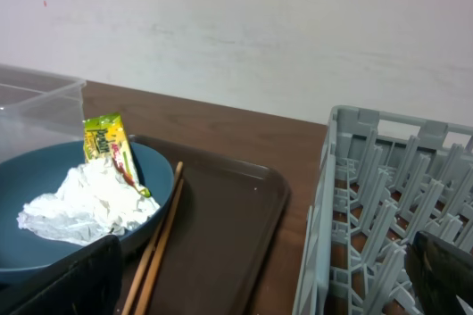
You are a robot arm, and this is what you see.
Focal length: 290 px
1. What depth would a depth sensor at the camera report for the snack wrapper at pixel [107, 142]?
Its depth is about 358 millimetres.
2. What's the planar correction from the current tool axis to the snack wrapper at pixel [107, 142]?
Move 192 millimetres to the left and 66 millimetres down.
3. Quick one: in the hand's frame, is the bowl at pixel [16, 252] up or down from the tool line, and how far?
The TCP, moving up or down in the tool frame to center on the bowl at pixel [16, 252], needs to go 125 millimetres down.
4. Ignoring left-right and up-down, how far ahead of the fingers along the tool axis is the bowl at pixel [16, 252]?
That'd be 131 millimetres.
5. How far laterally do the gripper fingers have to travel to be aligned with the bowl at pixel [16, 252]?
Approximately 228 millimetres to the left.
